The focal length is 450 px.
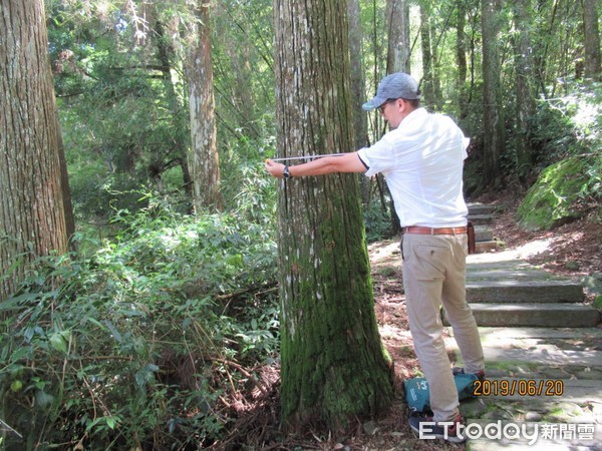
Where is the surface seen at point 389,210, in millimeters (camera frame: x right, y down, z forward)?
(2594, -425, 13273)

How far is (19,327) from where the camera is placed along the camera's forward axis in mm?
3330

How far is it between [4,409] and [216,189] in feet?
22.5

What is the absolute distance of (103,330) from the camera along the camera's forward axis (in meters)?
3.22

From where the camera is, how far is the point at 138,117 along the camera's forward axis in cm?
1298

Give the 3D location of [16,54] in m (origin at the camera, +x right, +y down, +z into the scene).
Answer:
(-2.79, -1.68, 4.46)

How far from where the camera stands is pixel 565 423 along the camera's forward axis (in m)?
2.94

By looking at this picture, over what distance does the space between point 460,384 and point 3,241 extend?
13.7 ft

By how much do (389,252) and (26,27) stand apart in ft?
22.8

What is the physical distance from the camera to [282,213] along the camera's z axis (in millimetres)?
3312

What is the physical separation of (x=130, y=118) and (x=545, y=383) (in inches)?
485

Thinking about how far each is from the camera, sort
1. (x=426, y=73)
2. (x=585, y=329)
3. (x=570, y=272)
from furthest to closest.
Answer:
(x=426, y=73)
(x=570, y=272)
(x=585, y=329)

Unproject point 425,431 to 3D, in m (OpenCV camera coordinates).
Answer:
(0.82, 1.35, 2.96)

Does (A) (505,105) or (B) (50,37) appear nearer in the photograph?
(B) (50,37)

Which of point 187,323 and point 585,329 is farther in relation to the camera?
point 585,329

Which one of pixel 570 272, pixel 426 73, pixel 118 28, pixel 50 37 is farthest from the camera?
pixel 426 73

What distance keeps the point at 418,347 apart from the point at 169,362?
2110 mm

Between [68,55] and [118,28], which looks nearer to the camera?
[118,28]

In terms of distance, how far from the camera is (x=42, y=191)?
4.57 metres

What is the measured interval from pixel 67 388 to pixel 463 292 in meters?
2.74

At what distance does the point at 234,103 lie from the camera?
14.3m

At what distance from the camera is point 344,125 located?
3334mm

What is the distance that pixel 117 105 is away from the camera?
12.9 metres
